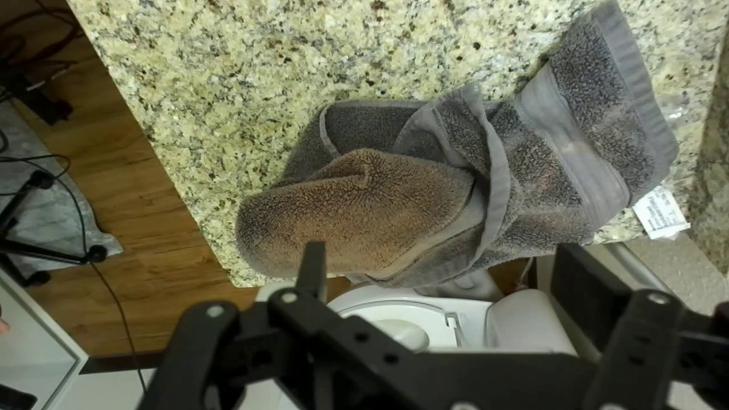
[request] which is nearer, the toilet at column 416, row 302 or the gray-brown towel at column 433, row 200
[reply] The gray-brown towel
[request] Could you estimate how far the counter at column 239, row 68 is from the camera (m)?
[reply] 0.401 meters
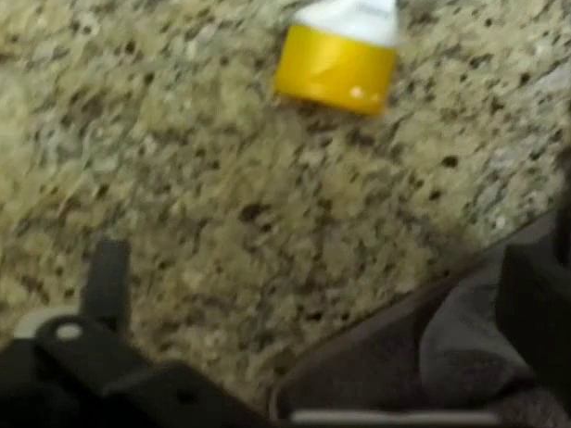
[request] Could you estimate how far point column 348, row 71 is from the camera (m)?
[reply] 0.254 meters
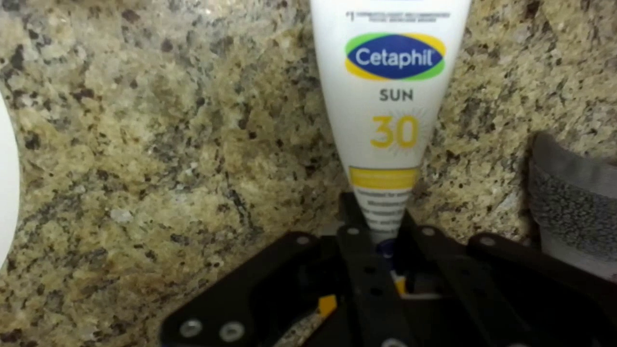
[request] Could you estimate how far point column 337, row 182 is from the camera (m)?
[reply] 0.218 meters
